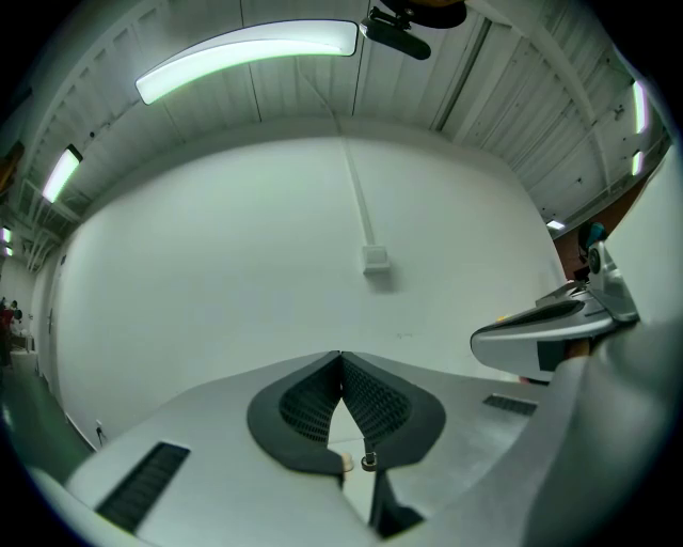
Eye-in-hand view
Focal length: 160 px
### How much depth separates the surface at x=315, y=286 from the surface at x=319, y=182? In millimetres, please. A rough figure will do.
157 millimeters

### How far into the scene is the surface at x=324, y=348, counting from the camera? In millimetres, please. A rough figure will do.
457 millimeters

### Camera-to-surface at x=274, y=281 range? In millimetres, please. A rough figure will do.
511 millimeters

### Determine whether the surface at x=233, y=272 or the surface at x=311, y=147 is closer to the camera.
the surface at x=233, y=272

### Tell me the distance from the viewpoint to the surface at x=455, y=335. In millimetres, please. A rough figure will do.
498 millimeters

